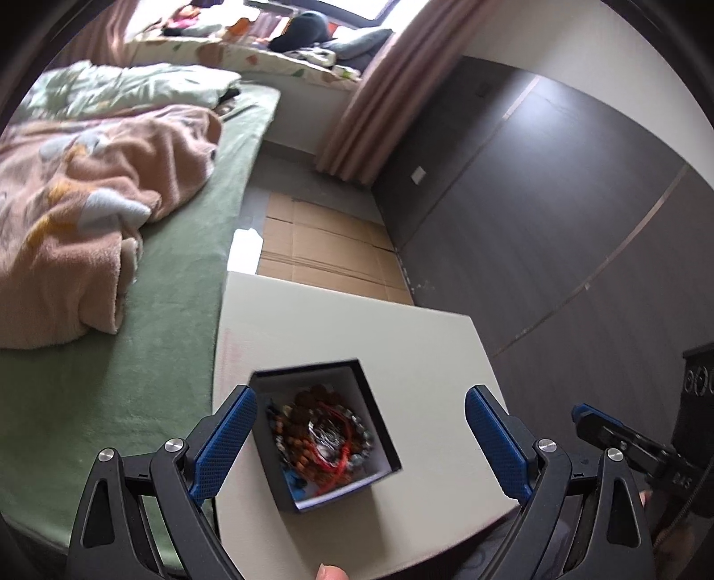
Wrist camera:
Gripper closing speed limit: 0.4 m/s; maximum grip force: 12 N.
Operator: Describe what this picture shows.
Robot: A gripper is held over a white table with an open box of beaded jewellery, next to a bed with rumpled bedding, with a cushioned window ledge and a dark panelled wall in the background.
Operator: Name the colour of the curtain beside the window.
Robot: The curtain is a dusty pinkish brown.
Operator: Which one is less deep in the scene, the white table at column 402, row 339 or the dark grey wall at column 558, row 214?
Robot: the white table
Operator: What distance separates the white table at column 402, row 339 from the green sheet at column 179, row 277? Roughly is fine.
Robot: 311 mm
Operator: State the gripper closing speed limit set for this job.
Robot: The gripper closing speed limit is 0.4 m/s.
Operator: is the green sheet at column 179, row 277 more distant from the lens than the spot at column 326, row 232
True or false?
Robot: false
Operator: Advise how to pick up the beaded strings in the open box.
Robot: Pinch one strand gently and lift it slowly so that it doesn't snag on the others or snap.
Operator: depth of the spot at column 443, row 441
Roughly is fine.
Robot: 315 mm
